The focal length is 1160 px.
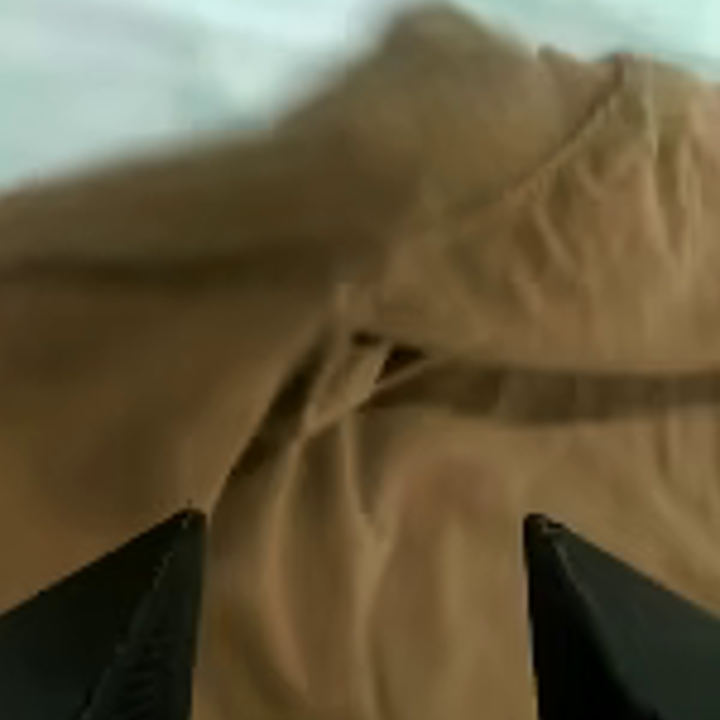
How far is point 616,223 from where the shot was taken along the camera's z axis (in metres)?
0.329

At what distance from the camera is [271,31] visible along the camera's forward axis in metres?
0.262

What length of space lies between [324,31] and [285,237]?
5.0cm

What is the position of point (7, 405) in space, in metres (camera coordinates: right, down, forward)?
(-0.069, 0.009, 0.227)

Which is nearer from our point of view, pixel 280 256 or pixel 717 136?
pixel 280 256

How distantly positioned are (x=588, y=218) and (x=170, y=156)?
0.128 metres

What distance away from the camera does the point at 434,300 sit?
293mm

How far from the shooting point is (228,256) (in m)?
0.256

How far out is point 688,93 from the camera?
357 millimetres

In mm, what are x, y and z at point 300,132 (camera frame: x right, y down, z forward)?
(-14, -53, 268)

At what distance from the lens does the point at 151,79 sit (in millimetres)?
244

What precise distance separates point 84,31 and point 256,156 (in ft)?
0.153

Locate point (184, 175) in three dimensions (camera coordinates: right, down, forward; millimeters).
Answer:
(-38, -40, 249)

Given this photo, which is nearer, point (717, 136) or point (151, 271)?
point (151, 271)

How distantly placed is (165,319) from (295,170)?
0.047 meters

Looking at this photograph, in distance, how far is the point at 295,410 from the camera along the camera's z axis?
267mm

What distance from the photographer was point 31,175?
0.228 m

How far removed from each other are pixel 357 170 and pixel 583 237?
0.077 metres

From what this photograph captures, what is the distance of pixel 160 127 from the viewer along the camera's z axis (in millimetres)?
246

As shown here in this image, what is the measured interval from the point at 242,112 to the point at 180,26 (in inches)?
0.90

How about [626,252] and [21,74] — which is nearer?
[21,74]
